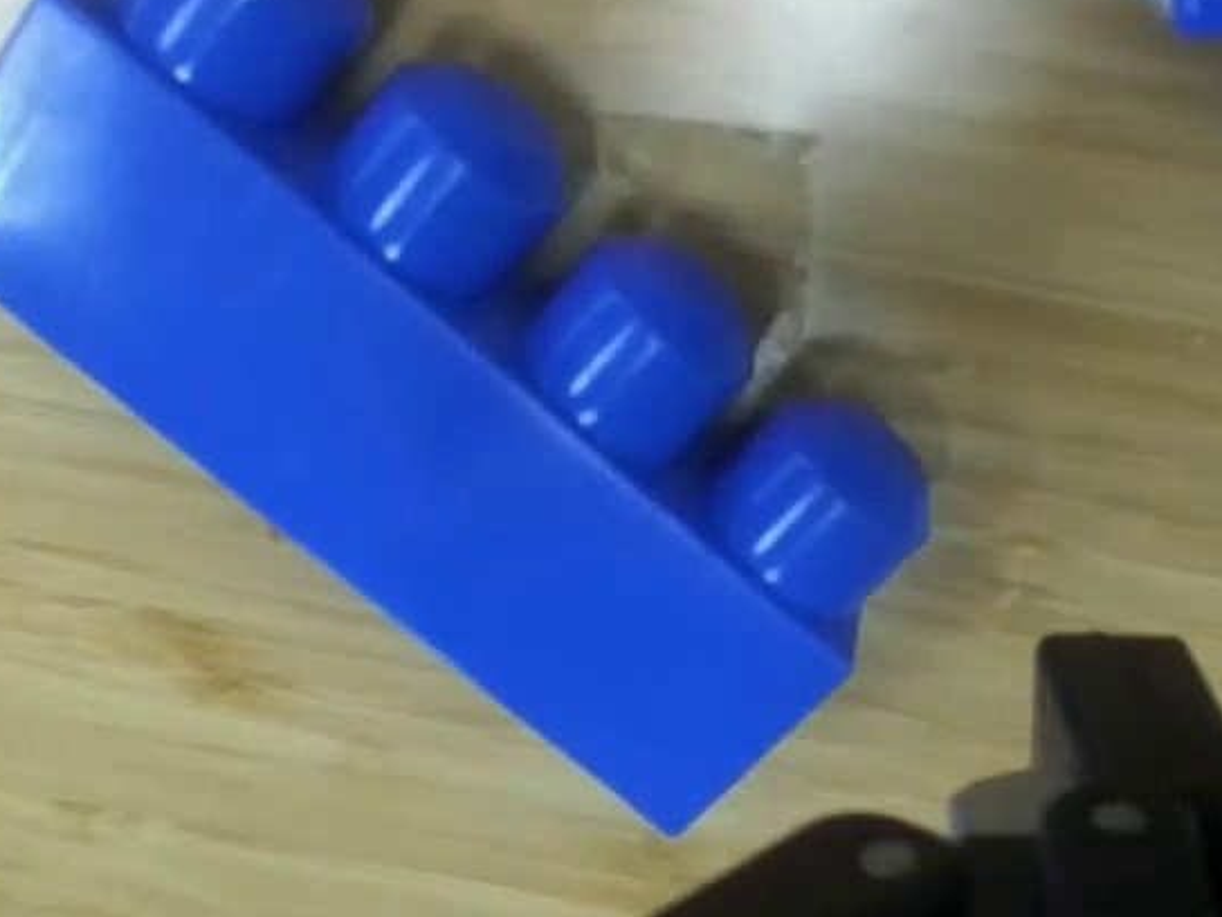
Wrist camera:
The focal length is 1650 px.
Determine whether the blue brick at pixel (257, 252) must move left or right to become horizontally centred in the image.
right
Hey, can you tell me if the blue brick at pixel (257, 252) is narrower than 9.2 centimeters? (yes/no)
yes
